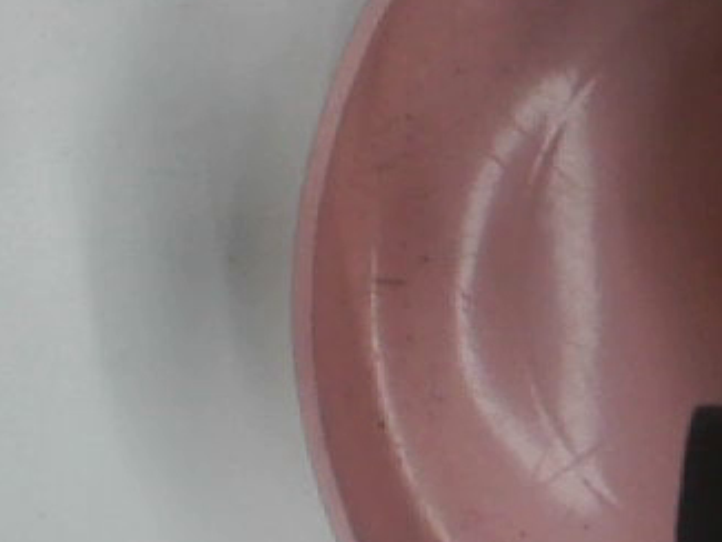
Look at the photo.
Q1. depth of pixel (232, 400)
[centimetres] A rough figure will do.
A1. 21

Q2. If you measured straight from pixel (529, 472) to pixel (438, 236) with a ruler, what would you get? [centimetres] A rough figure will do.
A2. 5

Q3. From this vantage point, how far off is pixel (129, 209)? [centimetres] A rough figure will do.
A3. 20

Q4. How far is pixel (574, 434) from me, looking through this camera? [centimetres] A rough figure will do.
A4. 22

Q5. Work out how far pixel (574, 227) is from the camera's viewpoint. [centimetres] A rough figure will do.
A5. 21

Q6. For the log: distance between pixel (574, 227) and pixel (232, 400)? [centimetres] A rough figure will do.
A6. 7

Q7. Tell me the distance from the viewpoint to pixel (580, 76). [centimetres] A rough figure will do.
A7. 20

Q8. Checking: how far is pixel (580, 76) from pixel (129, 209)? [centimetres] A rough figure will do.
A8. 8

